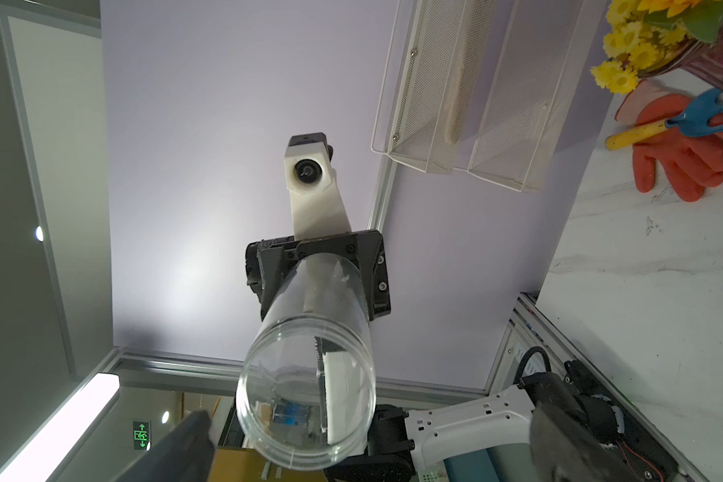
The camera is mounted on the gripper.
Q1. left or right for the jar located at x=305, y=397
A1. left

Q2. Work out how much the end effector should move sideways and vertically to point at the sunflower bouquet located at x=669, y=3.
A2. right: 24.3 centimeters / up: 12.5 centimeters

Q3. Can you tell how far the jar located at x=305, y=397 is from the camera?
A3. about 15.0 centimeters

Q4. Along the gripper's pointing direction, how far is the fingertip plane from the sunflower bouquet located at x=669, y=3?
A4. about 25.9 centimeters

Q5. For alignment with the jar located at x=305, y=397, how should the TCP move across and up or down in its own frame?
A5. left: 2.9 centimeters / down: 4.0 centimeters

